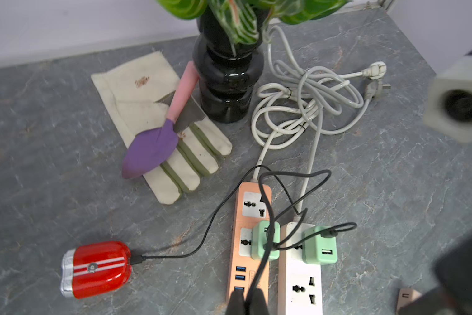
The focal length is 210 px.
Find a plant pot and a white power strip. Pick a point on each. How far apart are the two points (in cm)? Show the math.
Plant pot: pixel (231, 69), depth: about 28.1 cm
White power strip: pixel (299, 276), depth: about 27.3 cm
Gap in the image plane: about 27.1 cm
Depth gap = 28.1 - 27.3 = 0.8 cm
Distance = sqrt(gap in the image plane^2 + depth gap^2) = sqrt(27.1^2 + 0.8^2) = 27.1 cm
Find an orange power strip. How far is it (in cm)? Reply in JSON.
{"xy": [252, 211], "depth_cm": 29.3}
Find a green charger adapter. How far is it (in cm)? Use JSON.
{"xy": [260, 230], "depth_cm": 24.0}
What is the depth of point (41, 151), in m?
0.309
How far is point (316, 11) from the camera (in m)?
0.170
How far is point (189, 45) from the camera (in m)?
0.423
